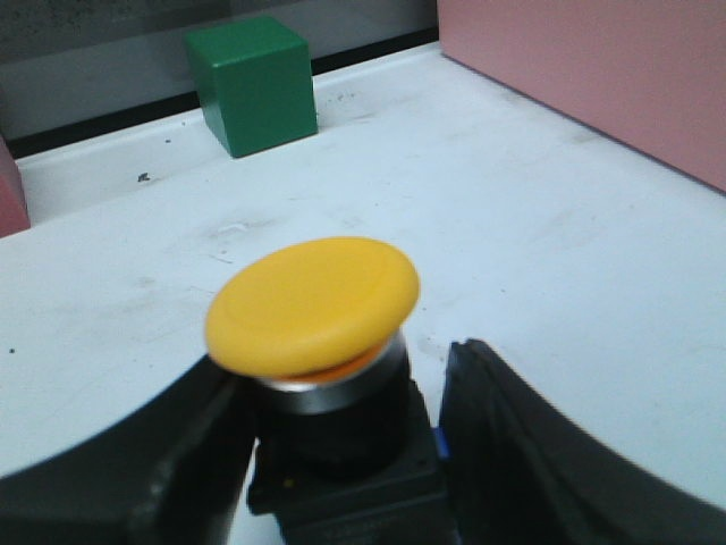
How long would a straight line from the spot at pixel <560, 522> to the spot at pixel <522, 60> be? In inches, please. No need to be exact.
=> 11 inches.
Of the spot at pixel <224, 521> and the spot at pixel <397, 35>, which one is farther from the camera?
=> The spot at pixel <397, 35>.
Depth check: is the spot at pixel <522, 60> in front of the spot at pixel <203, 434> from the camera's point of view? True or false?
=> False.
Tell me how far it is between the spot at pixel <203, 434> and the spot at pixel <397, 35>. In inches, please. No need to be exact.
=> 13 inches.
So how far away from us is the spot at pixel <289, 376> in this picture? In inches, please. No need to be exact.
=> 4 inches.
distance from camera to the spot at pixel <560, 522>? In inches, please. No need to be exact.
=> 3 inches.
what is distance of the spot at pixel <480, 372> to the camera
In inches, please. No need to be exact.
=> 4 inches.
